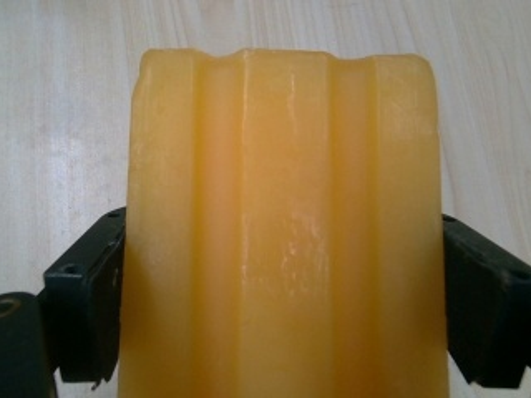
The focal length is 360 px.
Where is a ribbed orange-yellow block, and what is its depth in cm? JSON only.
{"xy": [282, 224], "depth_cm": 7.4}
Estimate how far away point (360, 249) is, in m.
0.075
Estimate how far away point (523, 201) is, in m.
0.219
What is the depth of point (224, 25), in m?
0.226
